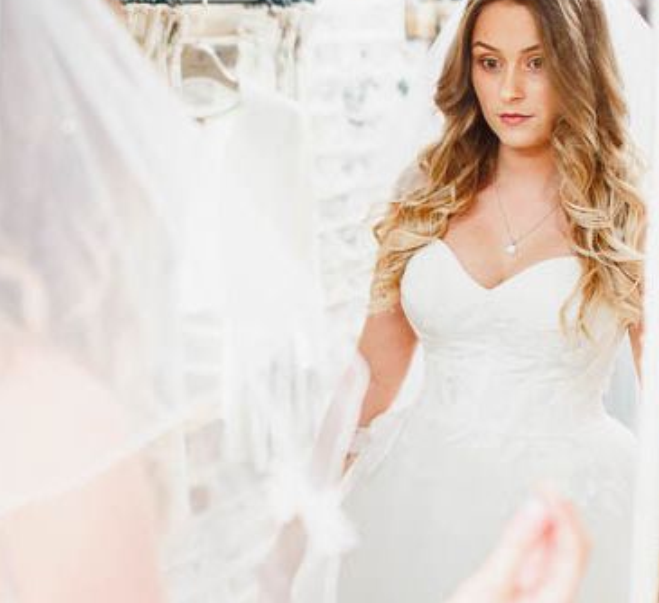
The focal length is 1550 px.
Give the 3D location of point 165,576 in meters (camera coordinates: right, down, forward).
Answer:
(-0.14, 0.24, 1.38)

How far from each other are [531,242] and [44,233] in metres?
0.65

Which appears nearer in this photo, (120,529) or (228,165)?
(120,529)

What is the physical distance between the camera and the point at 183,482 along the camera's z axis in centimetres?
145

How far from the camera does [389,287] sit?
189 cm

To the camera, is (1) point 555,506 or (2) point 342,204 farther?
(2) point 342,204

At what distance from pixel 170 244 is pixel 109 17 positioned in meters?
0.22

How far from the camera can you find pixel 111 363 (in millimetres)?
1333

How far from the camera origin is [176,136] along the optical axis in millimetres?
1413

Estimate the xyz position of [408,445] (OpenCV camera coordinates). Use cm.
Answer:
(10, 17, 188)

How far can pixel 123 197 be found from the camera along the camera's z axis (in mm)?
1361

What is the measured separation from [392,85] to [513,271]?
0.27 meters

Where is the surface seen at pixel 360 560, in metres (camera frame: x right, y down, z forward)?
(0.04, 0.33, 1.96)

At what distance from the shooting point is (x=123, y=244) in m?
1.36

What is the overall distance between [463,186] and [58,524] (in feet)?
2.52

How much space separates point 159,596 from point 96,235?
32cm

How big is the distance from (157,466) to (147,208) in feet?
0.75

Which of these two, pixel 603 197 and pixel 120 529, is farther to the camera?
pixel 603 197

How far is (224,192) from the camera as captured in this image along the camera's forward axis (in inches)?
70.0

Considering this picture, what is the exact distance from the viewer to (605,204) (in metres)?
1.75

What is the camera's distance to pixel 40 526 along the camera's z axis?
4.01 ft
